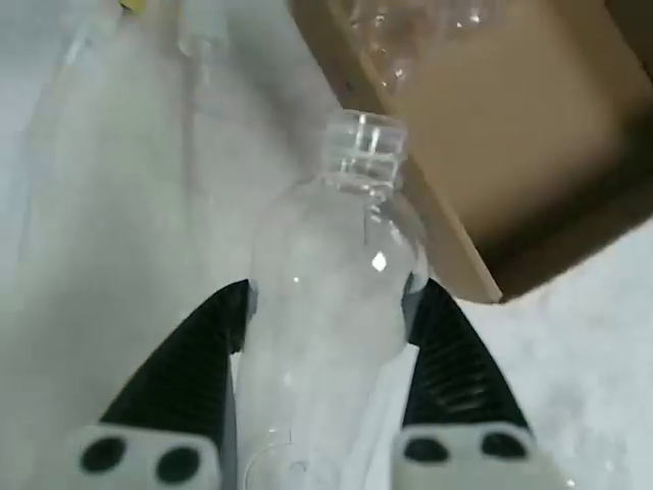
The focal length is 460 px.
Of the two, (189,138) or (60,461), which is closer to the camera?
(60,461)

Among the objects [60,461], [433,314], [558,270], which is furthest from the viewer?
[558,270]

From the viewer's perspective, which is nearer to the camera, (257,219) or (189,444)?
(189,444)

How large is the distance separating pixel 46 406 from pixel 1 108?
0.138 m

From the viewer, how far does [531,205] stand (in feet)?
0.772

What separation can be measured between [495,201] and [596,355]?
0.307 feet

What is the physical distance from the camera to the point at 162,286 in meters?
0.214

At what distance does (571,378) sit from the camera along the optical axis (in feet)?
0.761

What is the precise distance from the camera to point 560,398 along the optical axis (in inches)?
9.06

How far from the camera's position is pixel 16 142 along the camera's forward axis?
0.213 meters

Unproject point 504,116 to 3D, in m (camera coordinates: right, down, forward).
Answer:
(0.087, -0.066, 0.239)

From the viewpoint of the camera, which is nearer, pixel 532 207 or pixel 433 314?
pixel 433 314

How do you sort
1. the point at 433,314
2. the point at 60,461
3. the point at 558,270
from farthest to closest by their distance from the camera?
the point at 558,270, the point at 433,314, the point at 60,461

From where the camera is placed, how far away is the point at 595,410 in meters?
0.231

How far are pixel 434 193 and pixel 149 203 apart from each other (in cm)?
13.2

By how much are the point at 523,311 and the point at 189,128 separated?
0.620 ft

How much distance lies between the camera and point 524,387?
0.751ft

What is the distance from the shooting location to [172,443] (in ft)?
0.245

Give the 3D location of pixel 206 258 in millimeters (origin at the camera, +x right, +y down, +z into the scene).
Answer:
(-62, 6, 217)

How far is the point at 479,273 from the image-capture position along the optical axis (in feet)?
0.568

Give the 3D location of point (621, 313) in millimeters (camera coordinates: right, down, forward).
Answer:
(147, 35, 238)

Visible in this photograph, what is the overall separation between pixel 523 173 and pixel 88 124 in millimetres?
215
